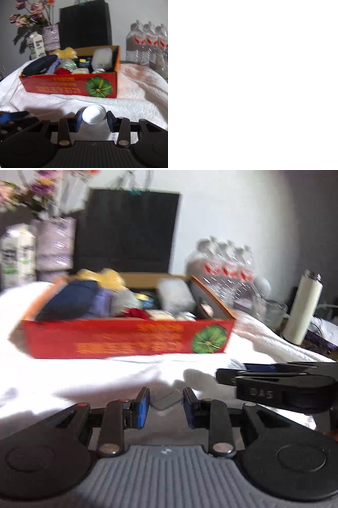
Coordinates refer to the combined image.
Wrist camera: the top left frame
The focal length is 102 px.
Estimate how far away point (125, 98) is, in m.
0.213
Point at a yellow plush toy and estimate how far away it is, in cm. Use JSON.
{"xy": [65, 52], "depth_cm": 35.8}
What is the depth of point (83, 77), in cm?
20.1
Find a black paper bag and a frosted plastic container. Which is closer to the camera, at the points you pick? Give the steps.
Black paper bag: at (84, 23), depth ~ 38.4 cm
Frosted plastic container: at (102, 58), depth ~ 31.1 cm
Compare the depths: 31.1 < 38.4
Answer: frosted plastic container
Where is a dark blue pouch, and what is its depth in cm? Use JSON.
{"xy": [39, 65], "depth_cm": 25.8}
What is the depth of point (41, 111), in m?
0.222
